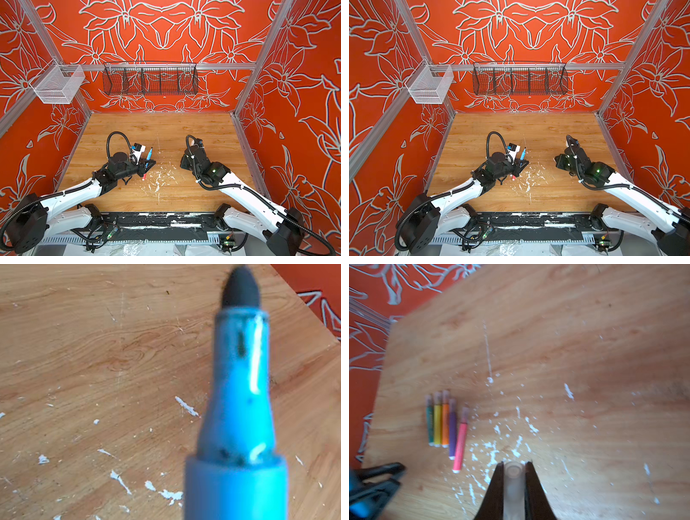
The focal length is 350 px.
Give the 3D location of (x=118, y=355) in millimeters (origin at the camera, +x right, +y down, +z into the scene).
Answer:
(-47, -33, 352)

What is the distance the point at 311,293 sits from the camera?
2.217 ft

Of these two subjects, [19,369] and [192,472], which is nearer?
[192,472]

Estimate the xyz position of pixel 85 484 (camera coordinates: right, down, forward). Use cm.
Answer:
(-5.9, 6.3, 26.8)

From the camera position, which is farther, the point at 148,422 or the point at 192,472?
the point at 148,422

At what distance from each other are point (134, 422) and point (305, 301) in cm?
52.2

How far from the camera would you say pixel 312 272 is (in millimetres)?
661

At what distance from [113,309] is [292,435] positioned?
0.239 m

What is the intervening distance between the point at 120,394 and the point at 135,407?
0.017 meters

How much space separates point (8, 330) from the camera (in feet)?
1.039

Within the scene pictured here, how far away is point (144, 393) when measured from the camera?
33.8 cm

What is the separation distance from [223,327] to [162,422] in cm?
27.5

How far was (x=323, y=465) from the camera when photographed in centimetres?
38.2

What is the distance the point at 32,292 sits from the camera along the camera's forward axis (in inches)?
13.83

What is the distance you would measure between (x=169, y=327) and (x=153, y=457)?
0.162 metres

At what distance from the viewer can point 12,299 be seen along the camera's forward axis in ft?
1.108

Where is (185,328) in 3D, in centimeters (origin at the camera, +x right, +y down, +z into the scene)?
(2.0, -6.9, 41.6)

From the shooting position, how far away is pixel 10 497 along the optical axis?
0.245 metres

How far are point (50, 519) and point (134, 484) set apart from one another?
0.064 meters

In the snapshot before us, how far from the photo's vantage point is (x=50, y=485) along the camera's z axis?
258mm
